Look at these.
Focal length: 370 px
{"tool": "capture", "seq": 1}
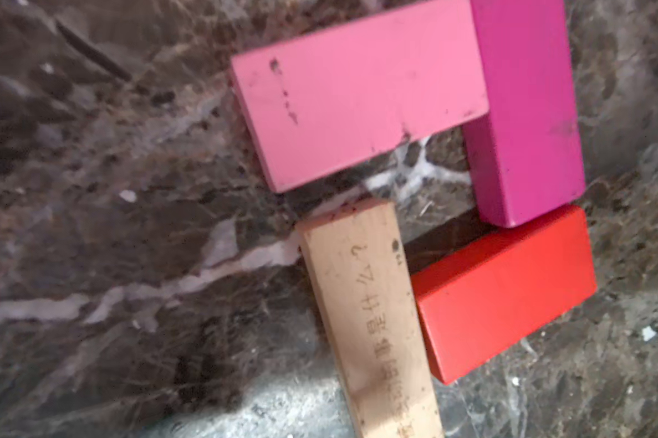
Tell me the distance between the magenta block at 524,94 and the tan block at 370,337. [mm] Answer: 75 mm
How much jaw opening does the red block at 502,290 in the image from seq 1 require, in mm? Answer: 32 mm
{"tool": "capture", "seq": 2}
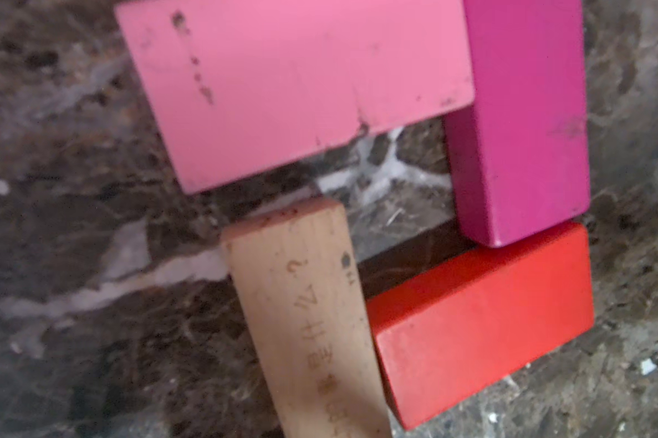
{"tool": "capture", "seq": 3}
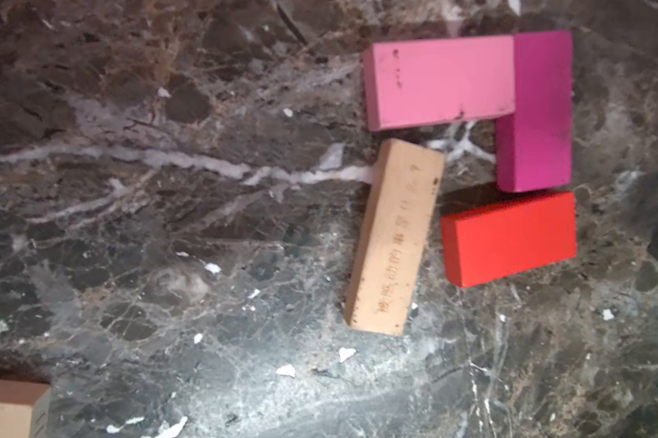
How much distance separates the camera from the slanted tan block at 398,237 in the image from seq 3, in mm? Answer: 156 mm
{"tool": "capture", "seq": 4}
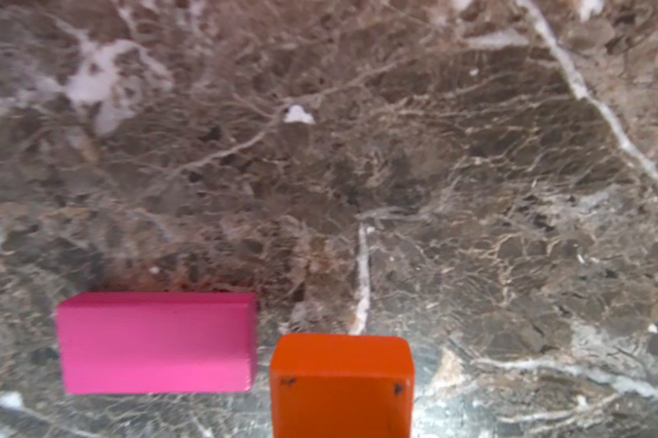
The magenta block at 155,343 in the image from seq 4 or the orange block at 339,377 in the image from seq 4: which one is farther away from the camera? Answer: the magenta block
